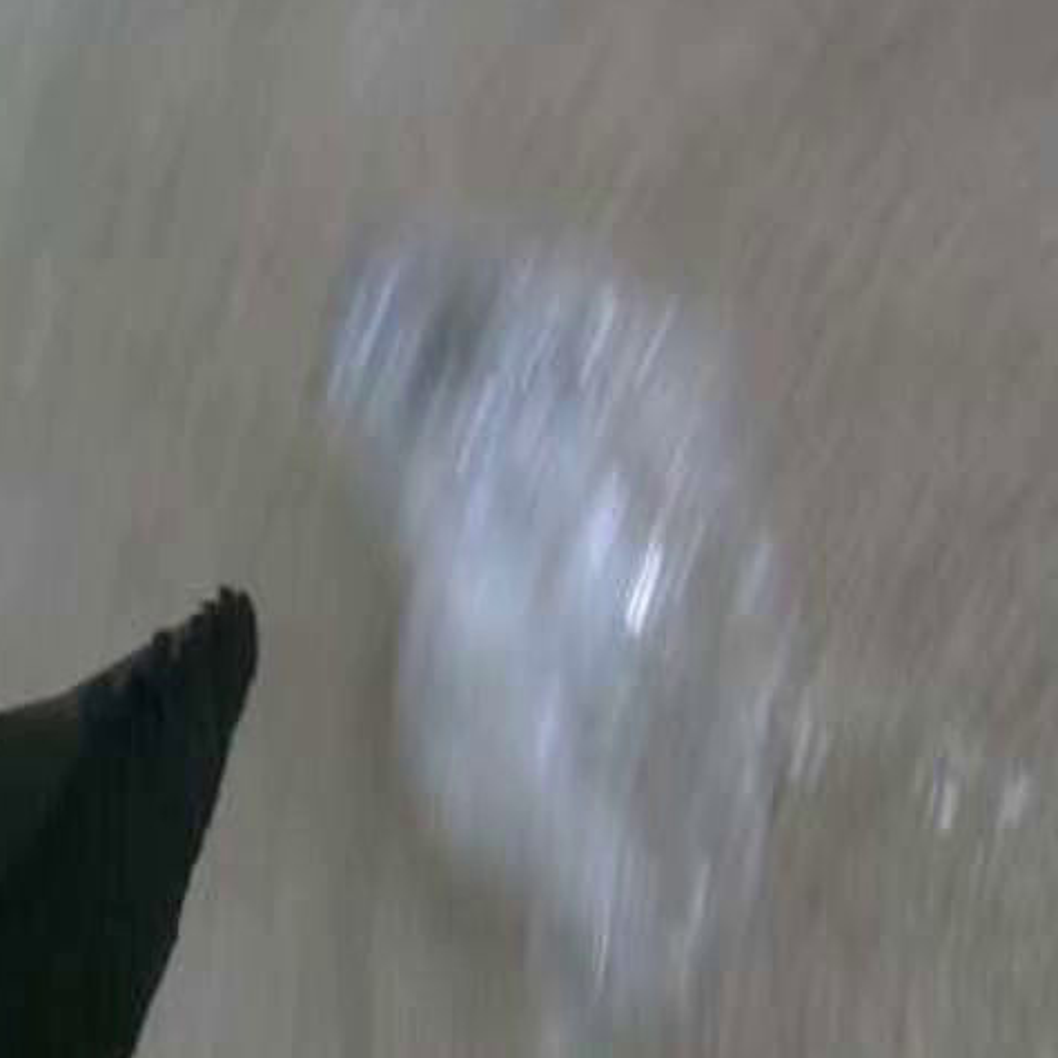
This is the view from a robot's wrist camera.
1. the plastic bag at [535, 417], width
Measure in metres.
Looks like 0.093 m.
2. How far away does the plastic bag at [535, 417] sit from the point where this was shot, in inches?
It's 10.4 in away.
